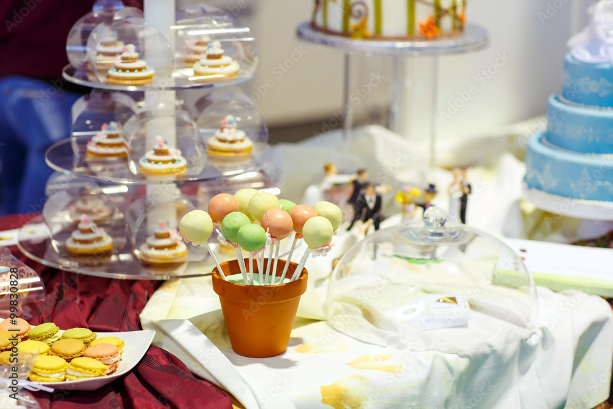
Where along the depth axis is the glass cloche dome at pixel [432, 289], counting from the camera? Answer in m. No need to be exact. 1.46 m
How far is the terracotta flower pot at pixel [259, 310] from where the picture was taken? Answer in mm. 1323 mm
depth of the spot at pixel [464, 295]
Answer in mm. 1442 mm
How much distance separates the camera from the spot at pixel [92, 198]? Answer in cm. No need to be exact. 167 cm
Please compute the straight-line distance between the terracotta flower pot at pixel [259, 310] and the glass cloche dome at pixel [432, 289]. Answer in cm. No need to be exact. 27 cm
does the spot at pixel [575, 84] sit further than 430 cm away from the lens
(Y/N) N
